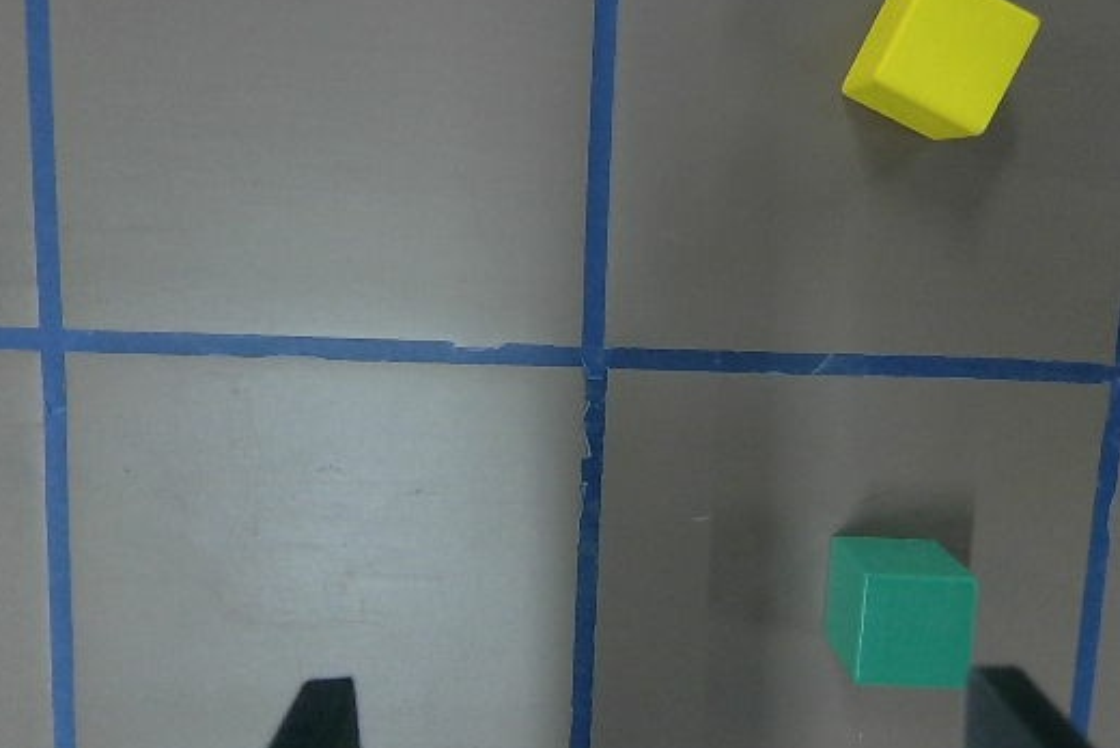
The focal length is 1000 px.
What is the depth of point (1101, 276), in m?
0.451
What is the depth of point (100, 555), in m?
0.456
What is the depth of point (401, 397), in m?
0.450
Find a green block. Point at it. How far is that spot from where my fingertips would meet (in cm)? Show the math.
Where the fingertips would meet: pixel (654, 694), depth: about 16.0 cm
Green block: pixel (903, 600), depth: about 41.8 cm
Forward = object depth - fingertip depth = 41.8 - 16.0 = 25.8 cm
Right of the fingertips: about 12.4 cm
Down from the fingertips: about 5.3 cm
Total distance = sqrt(forward^2 + right^2 + down^2) = sqrt(25.8^2 + 12.4^2 + 5.3^2) = 29.1 cm
